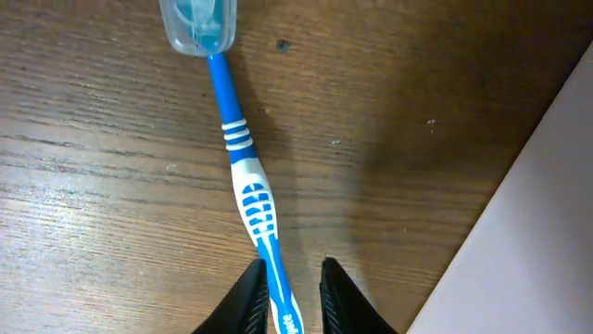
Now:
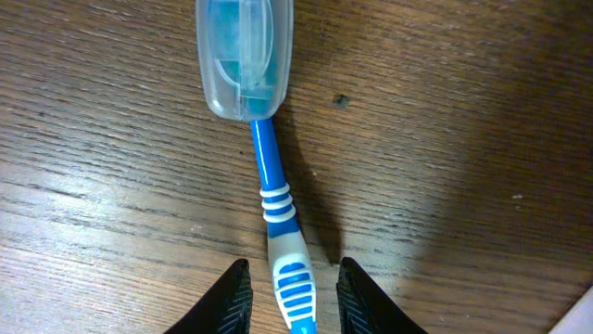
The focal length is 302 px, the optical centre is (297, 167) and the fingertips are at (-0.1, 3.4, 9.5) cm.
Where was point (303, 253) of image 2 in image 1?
[261, 176]
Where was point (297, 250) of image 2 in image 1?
[256, 173]
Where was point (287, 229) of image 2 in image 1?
[246, 155]
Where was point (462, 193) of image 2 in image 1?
[388, 121]
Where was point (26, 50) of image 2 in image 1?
[6, 10]
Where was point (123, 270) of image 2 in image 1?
[109, 211]
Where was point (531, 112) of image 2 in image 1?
[433, 50]
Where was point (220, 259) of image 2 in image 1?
[194, 194]
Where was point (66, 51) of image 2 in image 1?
[42, 9]
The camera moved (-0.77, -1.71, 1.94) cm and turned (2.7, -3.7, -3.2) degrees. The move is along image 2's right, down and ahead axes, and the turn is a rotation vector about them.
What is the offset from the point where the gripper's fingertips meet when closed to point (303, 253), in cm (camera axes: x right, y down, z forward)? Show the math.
Same point in image 1: (261, 176)
Lens distortion: small
With the camera's turn undone = (261, 176) rotated by (-2.7, 3.7, 3.2) degrees = (280, 189)
Shift in y = 189 - 253 = -64 px
Pixels from centre = 189 - 167 = 22 px
Depth = (focal length * move down - pixels from centre * move ahead) / shift = (302 * (-1.71) - 22 * 1.94) / (-64) = (-516.42 - 42.68) / (-64) = -559.1 / (-64) = 8.7 cm
Right of the camera = (x - centre x) * depth / focal length = (303 - 297) * 8.7 / 302 = 0.2 cm
Down from the camera = (y - centre y) * depth / focal length = (253 - 167) * 8.7 / 302 = 2.5 cm
From the fingertips = (right, down, depth) - fingertips = (0.2, 2.5, 8.7) - (-0.1, 3.4, 9.5) = (0.3, -0.9, -0.8) cm
Between the fingers? maybe
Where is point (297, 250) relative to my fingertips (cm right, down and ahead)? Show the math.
Same point in image 1: (256, 173)
Lens distortion: small
With the camera's turn undone = (256, 173) rotated by (-2.7, 3.7, 3.2) degrees = (275, 185)
Shift in y = 185 - 250 = -65 px
Pixels from centre = 185 - 167 = 18 px
Depth = (focal length * move down - pixels from centre * move ahead) / shift = (302 * (-1.71) - 18 * 1.94) / (-65) = (-516.42 - 34.92) / (-65) = -551.34 / (-65) = 8.5 cm
Right of the camera = (x - centre x) * depth / focal length = (297 - 297) * 8.5 / 302 = 0.0 cm
Down from the camera = (y - centre y) * depth / focal length = (250 - 167) * 8.5 / 302 = 2.3 cm
From the fingertips = (right, down, depth) - fingertips = (0.0, 2.3, 8.5) - (-0.1, 3.4, 9.5) = (0.1, -1.1, -1.0) cm
Between the fingers? maybe
